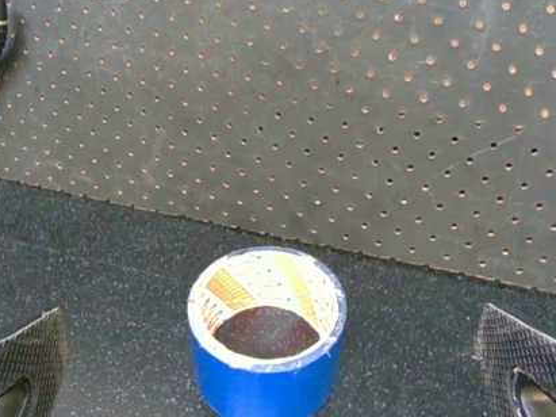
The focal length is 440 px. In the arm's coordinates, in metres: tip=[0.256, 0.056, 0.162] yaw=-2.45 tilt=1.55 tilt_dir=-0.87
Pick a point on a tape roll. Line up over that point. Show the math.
Tape roll: at (265, 329)
Where the gripper would land: below the picture
Gap right in the picture ≈ -0.002 m
Gap up in the picture ≈ 0.131 m
Picture right, in the arm's axes = (cos(yaw), sin(yaw)) = (cos(-2.45), sin(-2.45)) = (-0.770, -0.638)
Picture up, in the arm's axes = (-sin(yaw), cos(yaw)) = (0.638, -0.770)
Move = gap right · picture right + gap up · picture up = -0.002 · (-0.770, -0.638) + 0.131 · (0.638, -0.770) = (0.085, -0.100) m
Goal = tip + move = (0.256, 0.056) + (0.085, -0.100) = (0.341, -0.044) m
Length of the move = √(0.085² + (-0.100)²) = 0.131 m
Lined up before moving (within 0.02 m)? 0.131 ≥ 0.02, so no
